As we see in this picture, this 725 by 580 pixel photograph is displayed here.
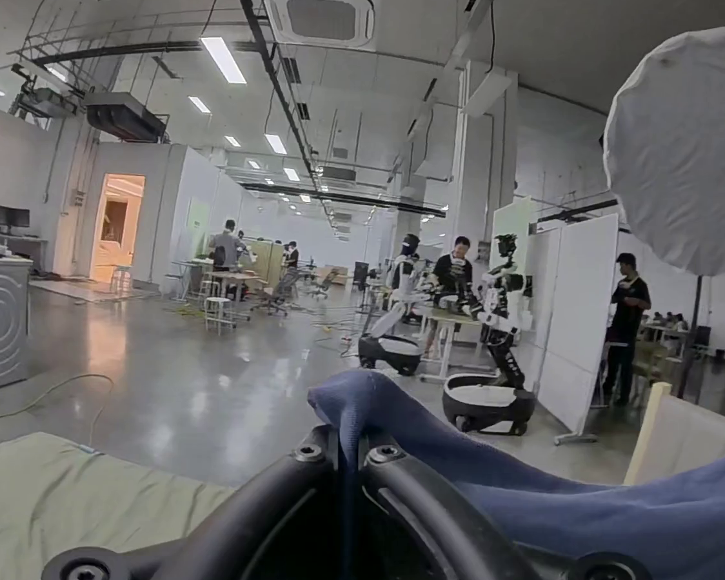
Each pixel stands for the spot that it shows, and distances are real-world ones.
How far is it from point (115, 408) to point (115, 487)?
5.411ft

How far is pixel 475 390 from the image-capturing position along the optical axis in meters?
2.66

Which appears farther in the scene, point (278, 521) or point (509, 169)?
point (509, 169)

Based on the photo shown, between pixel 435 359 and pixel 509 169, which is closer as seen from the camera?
pixel 435 359

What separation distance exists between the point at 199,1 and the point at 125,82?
7.621ft

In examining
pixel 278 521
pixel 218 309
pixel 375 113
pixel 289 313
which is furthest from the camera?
pixel 375 113

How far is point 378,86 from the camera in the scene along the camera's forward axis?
21.592ft

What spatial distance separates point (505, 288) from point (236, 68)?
3.95 m

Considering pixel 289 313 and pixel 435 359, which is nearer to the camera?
pixel 435 359

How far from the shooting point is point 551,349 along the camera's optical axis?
125.61 inches

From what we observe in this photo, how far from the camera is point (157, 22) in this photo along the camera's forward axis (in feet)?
14.61

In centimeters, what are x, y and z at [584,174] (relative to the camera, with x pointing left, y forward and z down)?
(-429.5, 603.9, -215.8)

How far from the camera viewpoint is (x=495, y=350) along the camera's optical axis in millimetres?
2648

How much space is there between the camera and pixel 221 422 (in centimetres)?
224.7

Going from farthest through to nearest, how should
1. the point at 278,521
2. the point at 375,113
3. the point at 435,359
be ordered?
the point at 375,113 → the point at 435,359 → the point at 278,521

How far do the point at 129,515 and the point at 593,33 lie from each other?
21.163 ft

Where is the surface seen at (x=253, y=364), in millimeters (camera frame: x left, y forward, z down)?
(1126, 3657, 779)

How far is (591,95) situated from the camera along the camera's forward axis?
210.05 inches

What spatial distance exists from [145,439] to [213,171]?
20.200ft

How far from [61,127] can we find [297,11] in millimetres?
5881

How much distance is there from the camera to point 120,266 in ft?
18.52

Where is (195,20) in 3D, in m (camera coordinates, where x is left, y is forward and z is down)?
(2.668, 4.421, -4.297)

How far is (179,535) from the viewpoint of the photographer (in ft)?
2.06
